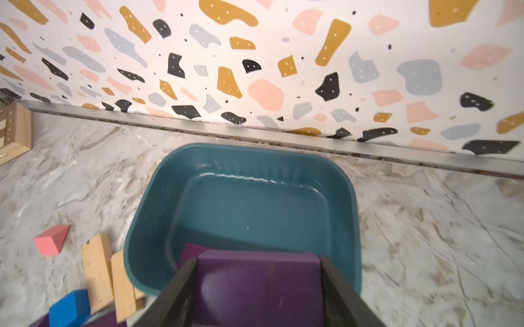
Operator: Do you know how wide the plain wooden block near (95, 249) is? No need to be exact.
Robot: Roughly 4 cm.
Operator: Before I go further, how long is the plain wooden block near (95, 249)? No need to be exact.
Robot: Looks like 9 cm.
